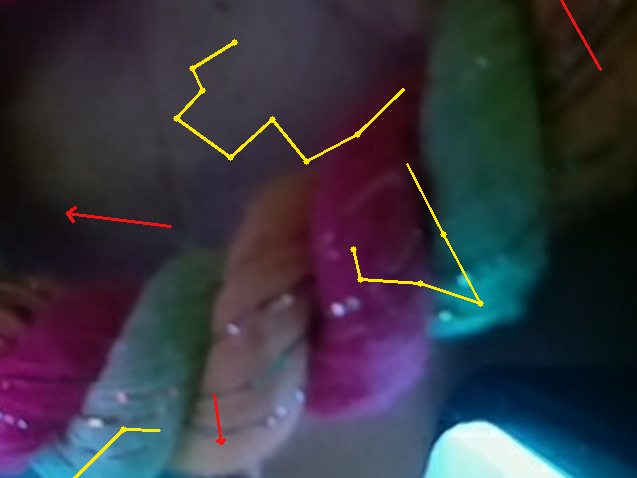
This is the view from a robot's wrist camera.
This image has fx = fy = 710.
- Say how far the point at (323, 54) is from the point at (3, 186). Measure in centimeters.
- 4.4 cm
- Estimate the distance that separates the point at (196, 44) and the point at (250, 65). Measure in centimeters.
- 0.7 cm
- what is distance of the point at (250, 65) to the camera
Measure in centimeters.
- 8.1 cm
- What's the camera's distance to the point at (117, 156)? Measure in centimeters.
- 8.5 cm
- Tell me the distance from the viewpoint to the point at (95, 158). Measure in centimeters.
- 8.5 cm
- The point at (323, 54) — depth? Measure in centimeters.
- 8.0 cm
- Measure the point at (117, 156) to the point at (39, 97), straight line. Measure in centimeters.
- 1.2 cm
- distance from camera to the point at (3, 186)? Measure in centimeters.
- 8.6 cm
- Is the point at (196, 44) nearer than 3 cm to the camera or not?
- no
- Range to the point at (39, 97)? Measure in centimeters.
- 8.2 cm
